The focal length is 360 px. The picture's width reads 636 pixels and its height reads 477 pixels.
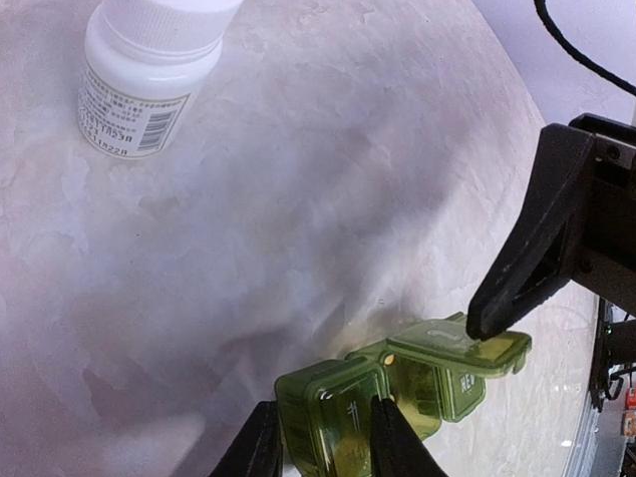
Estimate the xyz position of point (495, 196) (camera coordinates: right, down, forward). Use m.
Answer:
(0.126, -0.030, 0.231)

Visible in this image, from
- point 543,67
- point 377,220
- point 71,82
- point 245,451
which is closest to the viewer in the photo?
point 245,451

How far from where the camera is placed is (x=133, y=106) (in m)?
0.069

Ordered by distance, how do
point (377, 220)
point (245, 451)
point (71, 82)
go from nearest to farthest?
1. point (245, 451)
2. point (71, 82)
3. point (377, 220)

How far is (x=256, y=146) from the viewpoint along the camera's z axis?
0.124 meters

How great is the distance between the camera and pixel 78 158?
0.086m

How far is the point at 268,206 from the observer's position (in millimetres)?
121

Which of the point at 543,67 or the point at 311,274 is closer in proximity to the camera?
the point at 311,274

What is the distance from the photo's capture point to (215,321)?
0.101 meters

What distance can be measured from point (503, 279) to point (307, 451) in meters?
0.069

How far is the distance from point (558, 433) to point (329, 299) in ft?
0.955

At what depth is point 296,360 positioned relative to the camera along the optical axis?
0.113m

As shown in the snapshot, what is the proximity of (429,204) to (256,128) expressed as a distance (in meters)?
0.099

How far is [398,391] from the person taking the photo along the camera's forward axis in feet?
0.360

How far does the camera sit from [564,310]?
28.7cm

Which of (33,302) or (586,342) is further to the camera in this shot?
(586,342)

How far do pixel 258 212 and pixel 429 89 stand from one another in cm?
16.0

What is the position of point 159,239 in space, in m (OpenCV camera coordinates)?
(-0.046, 0.000, 0.096)

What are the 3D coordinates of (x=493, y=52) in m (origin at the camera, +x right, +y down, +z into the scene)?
(0.209, -0.222, 0.348)

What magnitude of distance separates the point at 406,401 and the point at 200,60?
11.8 centimetres

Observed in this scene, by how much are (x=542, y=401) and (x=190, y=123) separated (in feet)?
0.984

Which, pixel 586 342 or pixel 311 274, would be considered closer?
pixel 311 274

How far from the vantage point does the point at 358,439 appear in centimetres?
9.0
